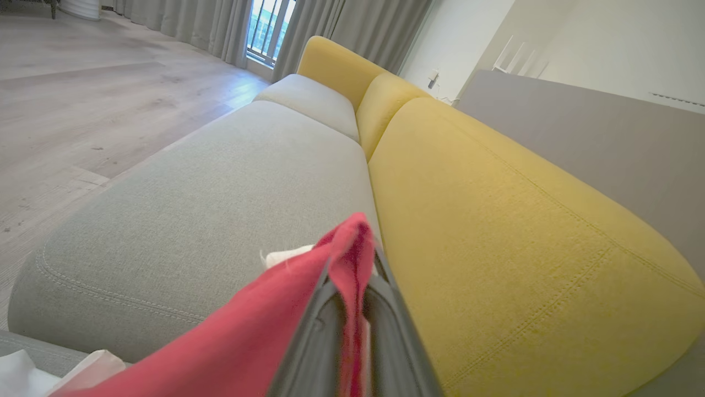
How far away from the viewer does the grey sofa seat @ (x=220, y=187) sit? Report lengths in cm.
52.2
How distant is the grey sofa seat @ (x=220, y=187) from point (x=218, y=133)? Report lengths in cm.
28.0
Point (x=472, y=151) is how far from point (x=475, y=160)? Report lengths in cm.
3.7
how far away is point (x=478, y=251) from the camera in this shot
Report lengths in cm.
41.7
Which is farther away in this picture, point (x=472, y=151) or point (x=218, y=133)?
point (x=218, y=133)
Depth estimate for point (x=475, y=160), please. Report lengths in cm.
55.2
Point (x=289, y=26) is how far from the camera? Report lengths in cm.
277.9
